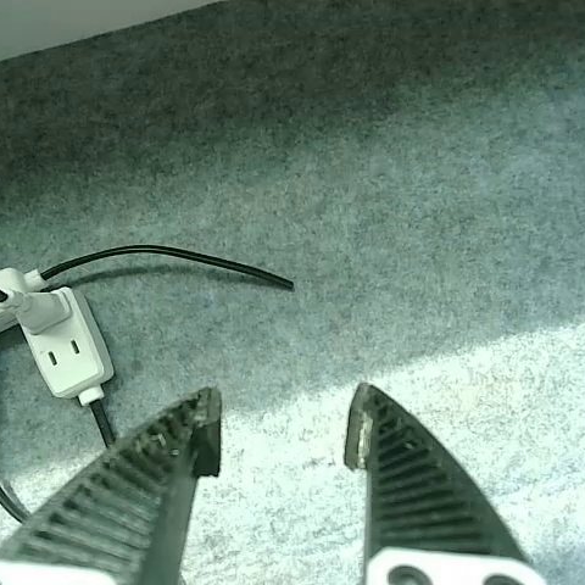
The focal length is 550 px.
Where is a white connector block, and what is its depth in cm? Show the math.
Location: (73, 362)
Opposite edges: (37, 361), (100, 333)
Span in pixels = sqrt((100 - 37)^2 + (361 - 333)^2) = 69 px
Real span ≈ 3.2 cm
Distance = focal length * real span / span in pixels = 550 * 3.2 / 69 = 25.5 cm
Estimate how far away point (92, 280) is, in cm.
28.9
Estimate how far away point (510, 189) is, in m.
0.29
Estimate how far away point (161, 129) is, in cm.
30.4
